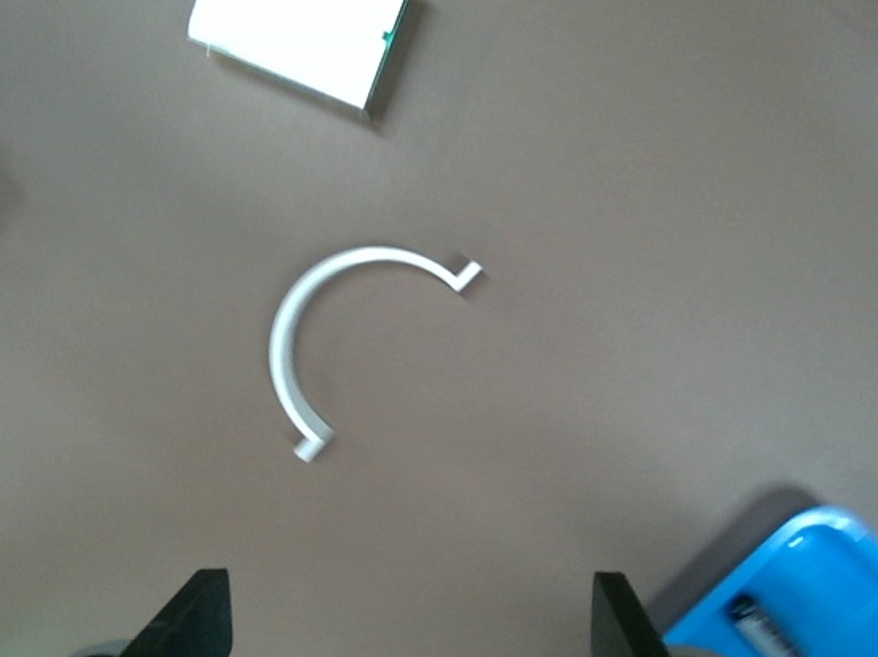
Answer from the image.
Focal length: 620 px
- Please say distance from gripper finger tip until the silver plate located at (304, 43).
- 38.6 cm
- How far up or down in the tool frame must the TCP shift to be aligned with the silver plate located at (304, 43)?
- up 26.1 cm
